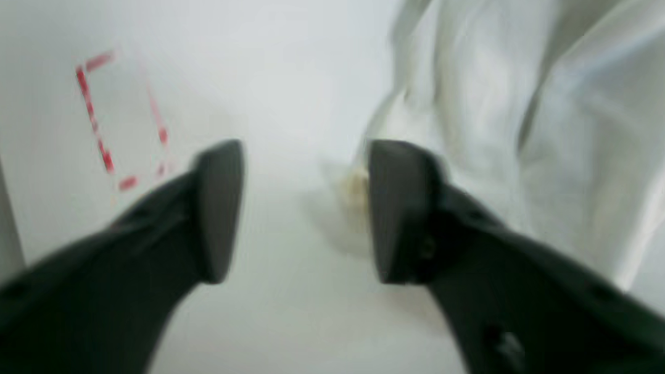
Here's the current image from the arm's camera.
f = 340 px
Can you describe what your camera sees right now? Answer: A pale, crumpled cloth lies on the right side of a whitish surface, and red marks form a broken rectangular outline at the upper left. Two dark gripper fingers reach in from the bottom corners, and the picture is quite blurry.
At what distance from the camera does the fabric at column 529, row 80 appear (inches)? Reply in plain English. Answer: It's roughly 10.1 inches from the lens.
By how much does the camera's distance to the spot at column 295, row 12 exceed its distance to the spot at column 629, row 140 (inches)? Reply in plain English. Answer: Close to 2.6 inches.
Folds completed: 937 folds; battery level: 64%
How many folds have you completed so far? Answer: I have completed 937 folds.
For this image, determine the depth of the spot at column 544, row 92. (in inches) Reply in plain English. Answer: Somewhere near 10.0 inches.
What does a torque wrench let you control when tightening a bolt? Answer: The amount of torque applied.
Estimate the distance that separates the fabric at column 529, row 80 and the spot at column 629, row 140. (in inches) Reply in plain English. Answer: Around 3.1 inches, point to point.
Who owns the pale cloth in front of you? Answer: I can't tell from the photo.
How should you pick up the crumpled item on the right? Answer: Pinch a raised fold gently and lift slowly so it doesn't snag or slip.
